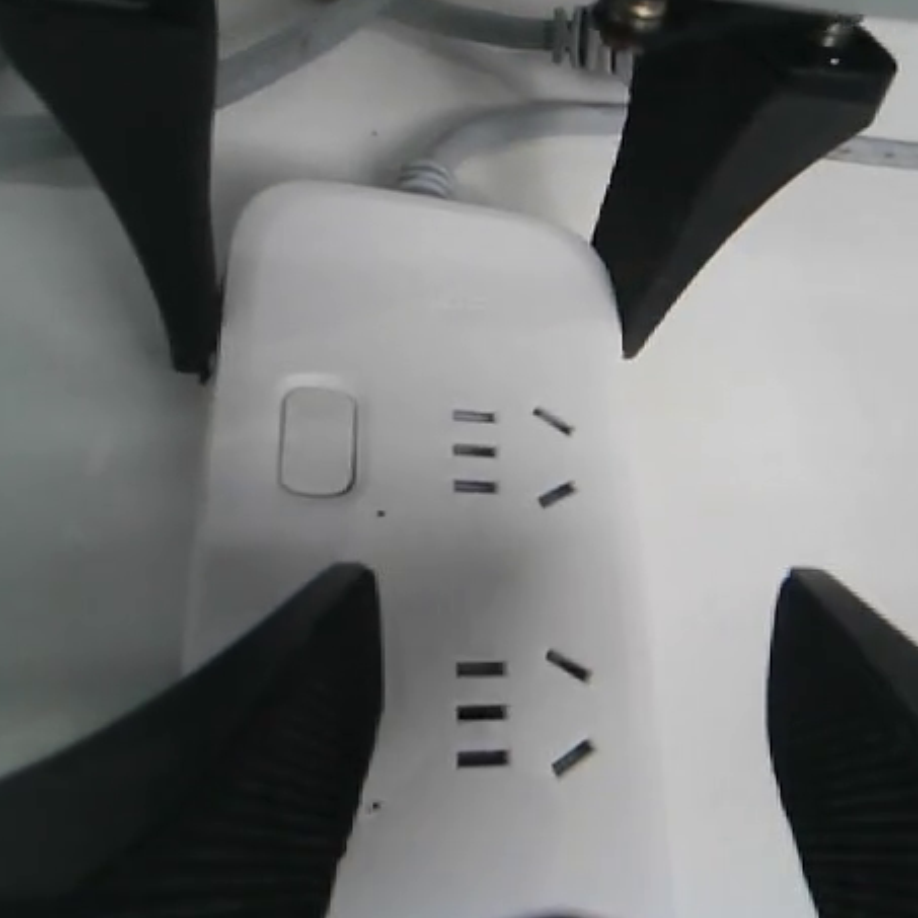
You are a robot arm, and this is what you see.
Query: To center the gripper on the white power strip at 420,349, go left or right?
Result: Left, no doubt.
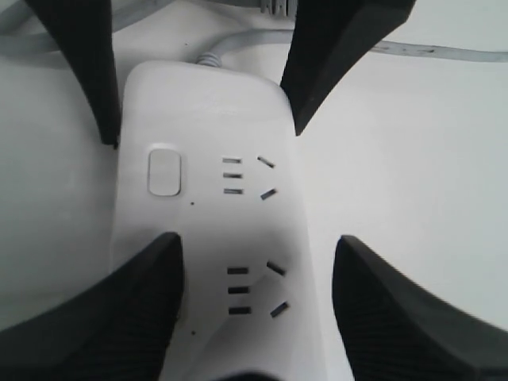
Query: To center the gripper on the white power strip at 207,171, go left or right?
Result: Left, no doubt.
